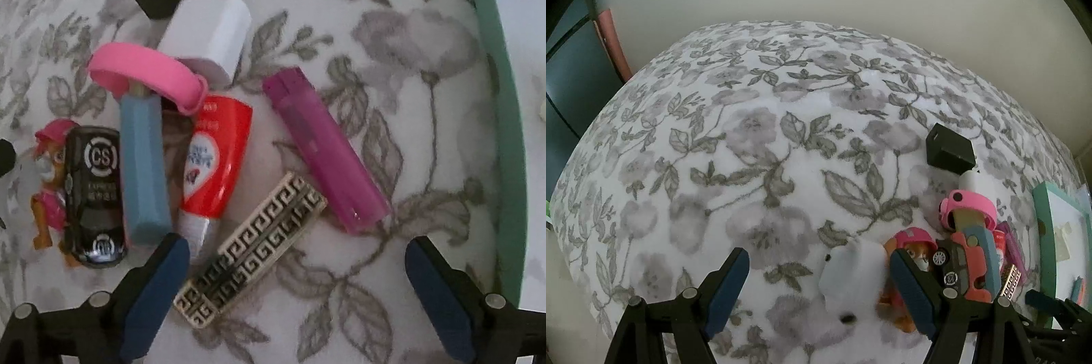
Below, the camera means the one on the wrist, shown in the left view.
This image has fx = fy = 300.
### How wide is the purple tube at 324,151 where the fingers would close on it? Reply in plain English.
roughly 2.1 centimetres

